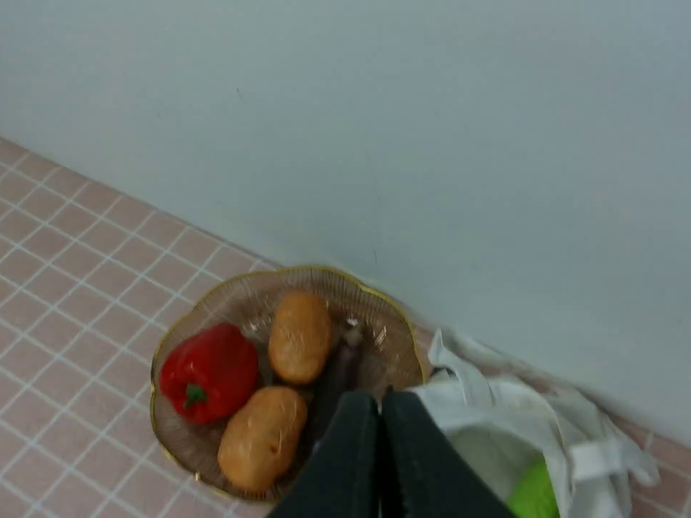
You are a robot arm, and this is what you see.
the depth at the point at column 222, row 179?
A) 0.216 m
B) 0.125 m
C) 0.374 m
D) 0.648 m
D
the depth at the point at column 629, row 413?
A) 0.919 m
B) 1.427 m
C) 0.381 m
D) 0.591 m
D
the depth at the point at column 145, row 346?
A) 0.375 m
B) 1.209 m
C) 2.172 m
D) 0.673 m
D
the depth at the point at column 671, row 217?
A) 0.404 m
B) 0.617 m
A
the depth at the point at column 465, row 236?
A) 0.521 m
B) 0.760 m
A
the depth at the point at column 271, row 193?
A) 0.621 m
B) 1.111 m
A
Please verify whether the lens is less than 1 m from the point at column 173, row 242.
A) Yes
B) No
A
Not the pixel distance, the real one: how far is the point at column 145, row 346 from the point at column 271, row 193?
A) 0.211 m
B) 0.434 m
A
